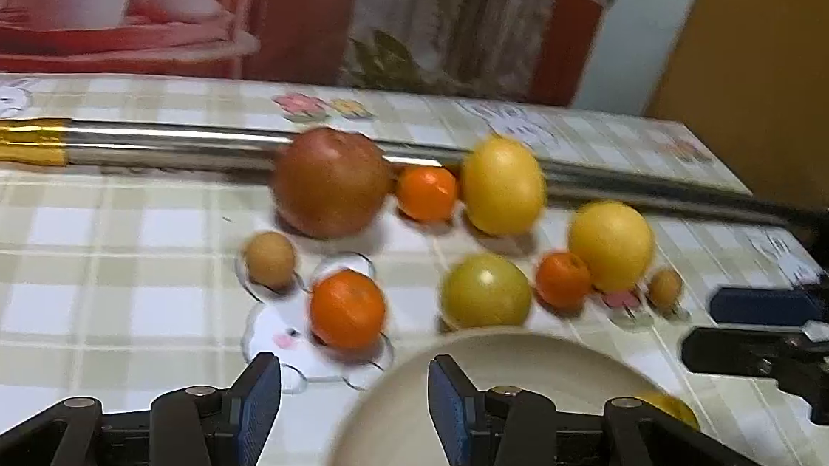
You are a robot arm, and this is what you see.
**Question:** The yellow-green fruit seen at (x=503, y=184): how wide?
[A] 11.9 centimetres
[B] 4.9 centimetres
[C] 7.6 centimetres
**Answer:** B

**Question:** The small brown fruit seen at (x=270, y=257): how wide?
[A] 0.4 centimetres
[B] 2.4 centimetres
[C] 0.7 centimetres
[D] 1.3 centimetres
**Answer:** B

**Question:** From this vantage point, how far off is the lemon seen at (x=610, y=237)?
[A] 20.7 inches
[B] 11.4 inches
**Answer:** B

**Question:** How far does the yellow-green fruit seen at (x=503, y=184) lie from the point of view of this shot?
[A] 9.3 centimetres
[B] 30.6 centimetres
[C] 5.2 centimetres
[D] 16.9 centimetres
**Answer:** B

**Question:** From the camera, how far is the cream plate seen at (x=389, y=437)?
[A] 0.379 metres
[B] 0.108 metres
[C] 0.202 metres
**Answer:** C

